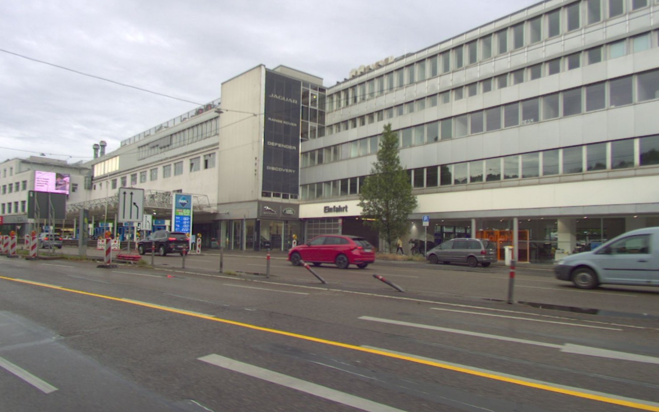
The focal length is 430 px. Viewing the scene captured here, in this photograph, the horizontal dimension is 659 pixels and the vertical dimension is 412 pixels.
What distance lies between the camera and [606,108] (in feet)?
97.5

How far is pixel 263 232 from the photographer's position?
48.8m

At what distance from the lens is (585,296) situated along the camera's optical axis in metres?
11.1

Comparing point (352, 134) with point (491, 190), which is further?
point (352, 134)

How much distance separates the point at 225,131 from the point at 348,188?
50.8 feet

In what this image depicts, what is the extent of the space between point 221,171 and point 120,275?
35.2 meters

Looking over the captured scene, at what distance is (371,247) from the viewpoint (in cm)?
1774

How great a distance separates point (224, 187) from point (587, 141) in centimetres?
3448

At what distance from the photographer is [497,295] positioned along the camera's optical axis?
11080 mm

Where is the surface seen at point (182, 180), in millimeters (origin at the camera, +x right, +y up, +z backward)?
(-19830, 3356, -56272)

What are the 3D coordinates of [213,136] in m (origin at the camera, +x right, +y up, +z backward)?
(-14.11, 8.19, -51.12)

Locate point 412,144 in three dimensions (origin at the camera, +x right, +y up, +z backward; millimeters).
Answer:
(6878, 4962, -36590)

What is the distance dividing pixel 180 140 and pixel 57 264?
43262 millimetres

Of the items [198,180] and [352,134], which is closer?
[352,134]

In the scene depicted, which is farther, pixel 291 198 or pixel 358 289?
pixel 291 198

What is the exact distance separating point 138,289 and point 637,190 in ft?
85.1

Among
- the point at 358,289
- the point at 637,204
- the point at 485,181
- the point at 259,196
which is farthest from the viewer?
the point at 259,196

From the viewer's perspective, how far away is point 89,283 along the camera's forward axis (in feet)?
38.4

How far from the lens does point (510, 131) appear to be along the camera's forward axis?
3024cm

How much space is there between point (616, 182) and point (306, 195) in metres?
29.3

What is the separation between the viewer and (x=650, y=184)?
24436 millimetres

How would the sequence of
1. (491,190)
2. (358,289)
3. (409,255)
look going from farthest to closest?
(409,255) → (491,190) → (358,289)

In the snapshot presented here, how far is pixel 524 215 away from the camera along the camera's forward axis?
2923 cm
